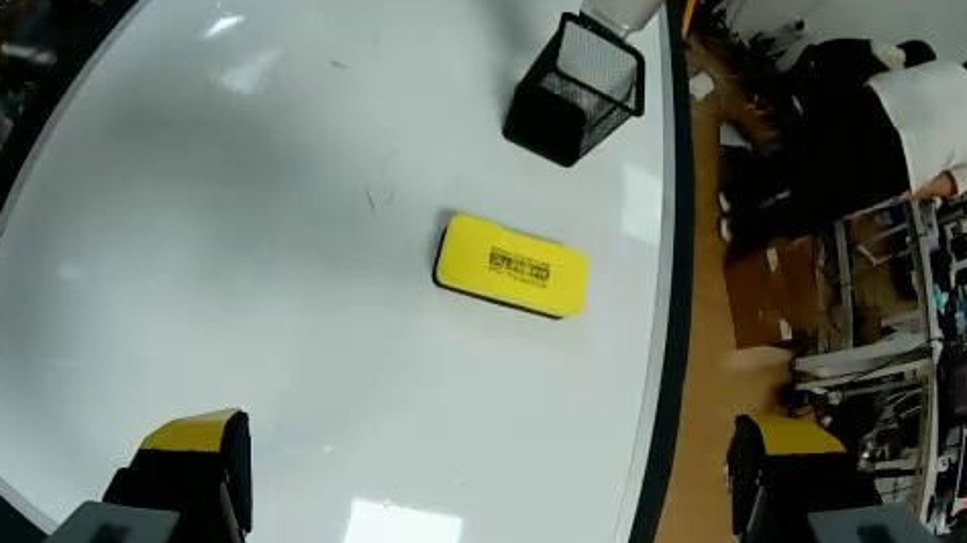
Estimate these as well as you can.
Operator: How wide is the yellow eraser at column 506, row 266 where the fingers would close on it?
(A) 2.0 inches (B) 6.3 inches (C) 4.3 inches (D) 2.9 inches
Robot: A
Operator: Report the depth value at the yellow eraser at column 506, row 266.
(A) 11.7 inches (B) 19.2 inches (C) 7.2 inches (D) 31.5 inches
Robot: A
